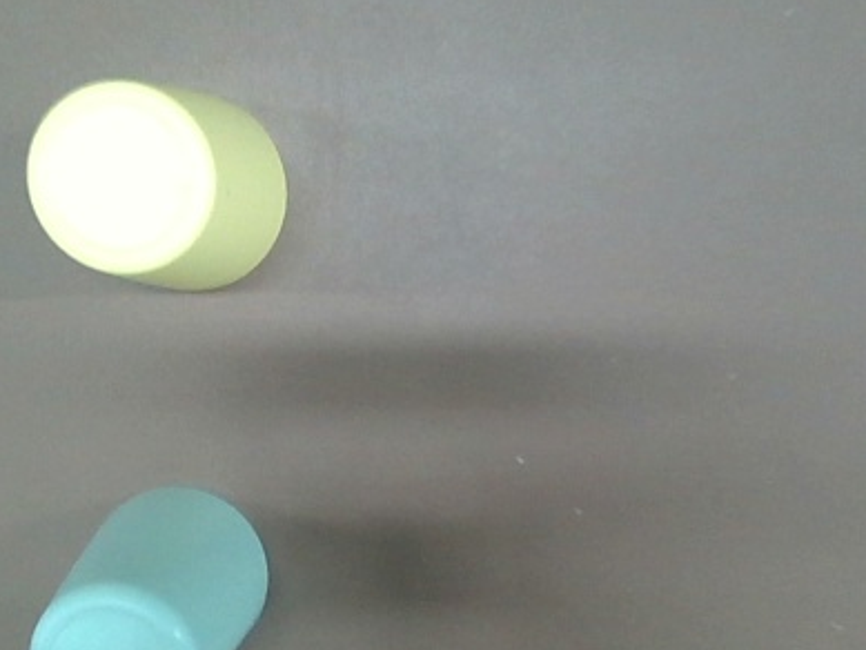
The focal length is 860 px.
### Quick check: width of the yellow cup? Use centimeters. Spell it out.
Six centimetres.

